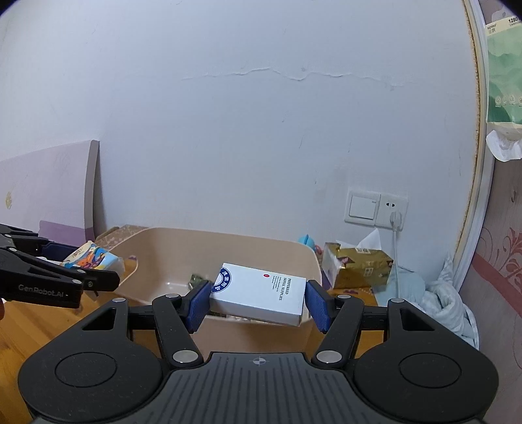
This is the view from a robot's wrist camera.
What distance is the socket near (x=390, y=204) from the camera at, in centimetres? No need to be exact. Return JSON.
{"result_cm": 57}
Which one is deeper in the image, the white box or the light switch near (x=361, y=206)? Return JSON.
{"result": "light switch"}
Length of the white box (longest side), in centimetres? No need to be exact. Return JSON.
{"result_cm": 5}
